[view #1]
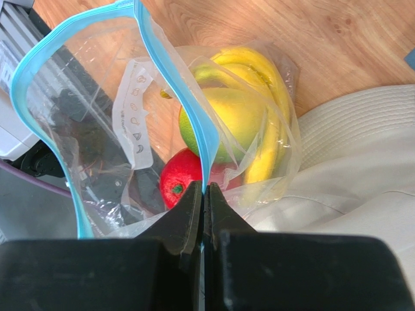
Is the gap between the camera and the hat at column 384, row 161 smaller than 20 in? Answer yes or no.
yes

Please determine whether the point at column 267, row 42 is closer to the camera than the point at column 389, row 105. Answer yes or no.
no

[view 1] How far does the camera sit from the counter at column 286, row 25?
about 11.9 in

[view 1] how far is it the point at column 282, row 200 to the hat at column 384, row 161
about 3.2 in

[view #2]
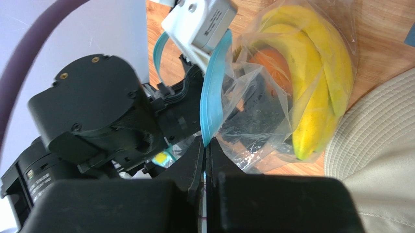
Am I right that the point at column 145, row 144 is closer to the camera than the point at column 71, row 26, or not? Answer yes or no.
yes

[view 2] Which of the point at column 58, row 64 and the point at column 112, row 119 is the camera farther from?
the point at column 58, row 64

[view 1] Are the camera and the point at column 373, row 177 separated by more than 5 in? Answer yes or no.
yes

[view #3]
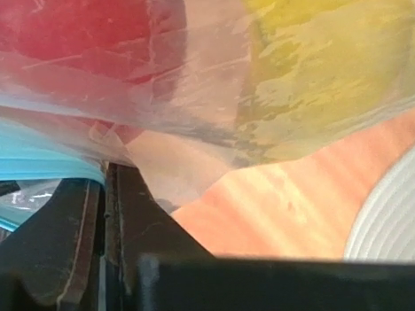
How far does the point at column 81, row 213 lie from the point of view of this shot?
about 3.9 in

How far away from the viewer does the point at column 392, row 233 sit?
about 13.9 in

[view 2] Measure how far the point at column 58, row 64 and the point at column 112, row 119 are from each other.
about 19.2 in

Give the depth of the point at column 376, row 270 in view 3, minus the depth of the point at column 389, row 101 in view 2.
-6.4 in

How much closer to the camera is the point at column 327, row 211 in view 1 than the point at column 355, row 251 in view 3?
6.3 in

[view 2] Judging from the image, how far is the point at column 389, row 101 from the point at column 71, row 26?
about 22.8 in

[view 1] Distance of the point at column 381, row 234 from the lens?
about 7.0 in

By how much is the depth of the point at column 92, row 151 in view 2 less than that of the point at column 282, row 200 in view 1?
3.2 in

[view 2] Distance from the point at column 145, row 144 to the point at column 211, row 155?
about 3.5 in

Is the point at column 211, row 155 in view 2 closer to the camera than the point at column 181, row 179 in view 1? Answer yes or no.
yes

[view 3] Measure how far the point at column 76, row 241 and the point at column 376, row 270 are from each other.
about 2.3 in

